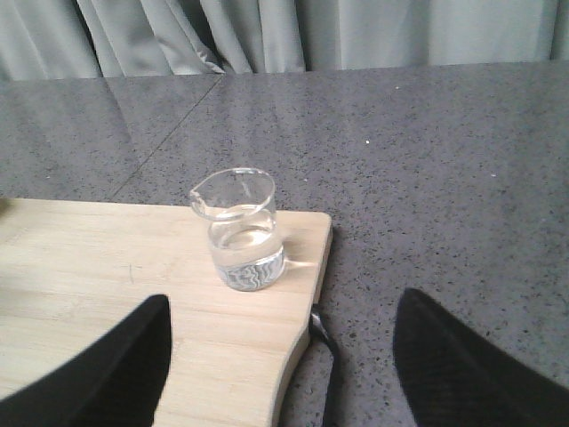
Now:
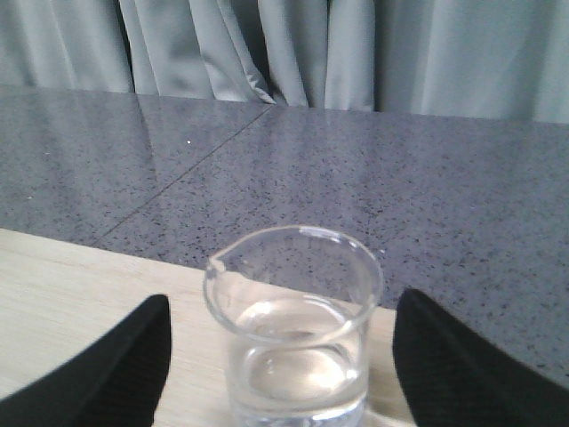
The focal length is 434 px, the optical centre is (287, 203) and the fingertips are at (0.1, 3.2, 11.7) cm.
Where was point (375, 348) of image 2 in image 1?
[290, 231]
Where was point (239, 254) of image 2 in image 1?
[205, 190]
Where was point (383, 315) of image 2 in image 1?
[297, 214]
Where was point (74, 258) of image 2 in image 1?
[101, 210]
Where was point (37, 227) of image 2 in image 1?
[63, 196]
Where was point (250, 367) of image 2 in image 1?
[223, 243]
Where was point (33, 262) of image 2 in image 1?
[75, 217]
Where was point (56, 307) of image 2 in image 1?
[100, 239]
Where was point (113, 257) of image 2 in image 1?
[127, 206]
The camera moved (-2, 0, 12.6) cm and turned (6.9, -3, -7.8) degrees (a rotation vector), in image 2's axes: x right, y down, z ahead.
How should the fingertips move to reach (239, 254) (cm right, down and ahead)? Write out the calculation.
Match in image 1: (205, 190)
Lens distortion: small, but the shift is too small to rely on once the turn is undone
Depth ≈ 13.0 cm
Right of the camera = (x - centre x) × depth / focal length = (239 - 287) × 13.0 / 434 = -1.4 cm
Down from the camera = (y - centre y) × depth / focal length = (254 - 203) × 13.0 / 434 = 1.5 cm
Offset = (right, down, depth) - fingertips = (-1.4, 1.5, 13.0) - (0.1, 3.2, 11.7) = (-1.5, -1.7, 1.3) cm
Between the fingers? no
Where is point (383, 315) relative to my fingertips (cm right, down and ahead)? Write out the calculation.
Match in image 1: (297, 214)
Lens distortion: small
Without the rotation = (297, 214) rotated by (-6.9, 3, 7.8) degrees = (315, 269)
Parallax in x = 315 - 383 = -68 px
Pixels from centre = 315 - 287 = 28 px
Depth = (focal length × move right - pixels from centre × move ahead) / parallax = (434 × (-2) - 28 × 12.6) / (-68) = (-868 - 352.8) / (-68) = -1220.8 / (-68) = 18.0 cm
Right of the camera = (x - centre x) × depth / focal length = (383 - 287) × 18.0 / 434 = 4.0 cm
Down from the camera = (y - centre y) × depth / focal length = (315 - 203) × 18.0 / 434 = 4.6 cm
Offset = (right, down, depth) - fingertips = (4.0, 4.6, 18.0) - (0.1, 3.2, 11.7) = (3.9, 1.4, 6.3) cm
Between the fingers? no
